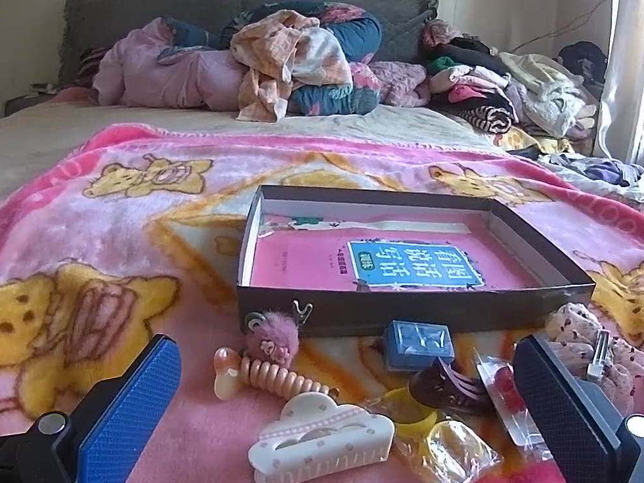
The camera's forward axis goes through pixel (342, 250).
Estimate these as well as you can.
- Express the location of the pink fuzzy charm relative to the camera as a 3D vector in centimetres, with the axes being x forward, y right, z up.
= 23.8, -4.2, -6.8
